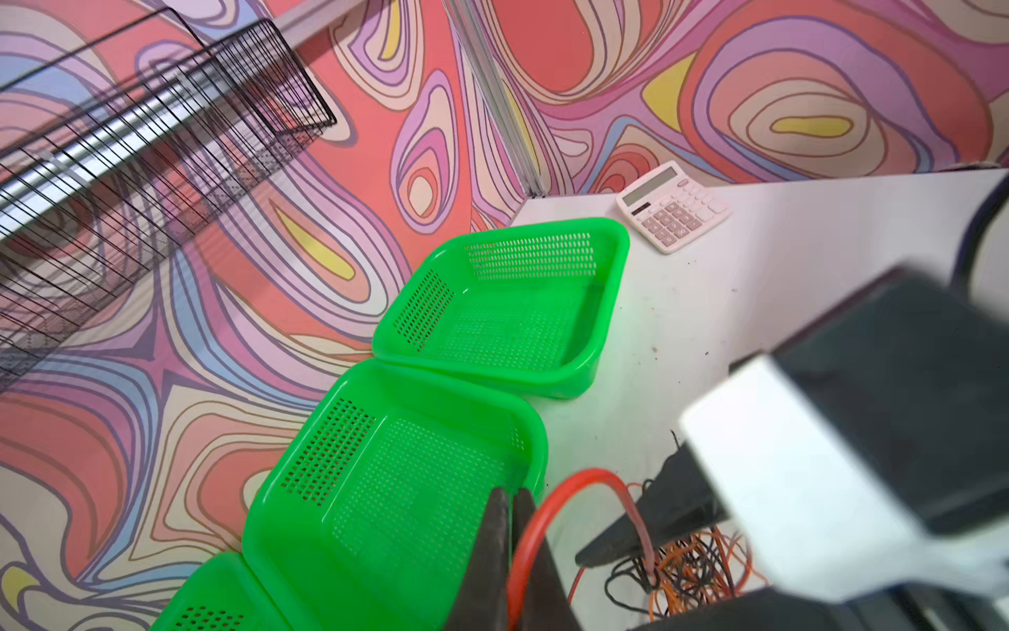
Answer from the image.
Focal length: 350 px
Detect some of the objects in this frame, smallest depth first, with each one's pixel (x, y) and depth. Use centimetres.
- green plastic basket: [223, 594]; 44.2 cm
- green plastic basket: [370, 518]; 48.0 cm
- pink calculator: [672, 211]; 56.7 cm
- green plastic basket: [528, 309]; 59.1 cm

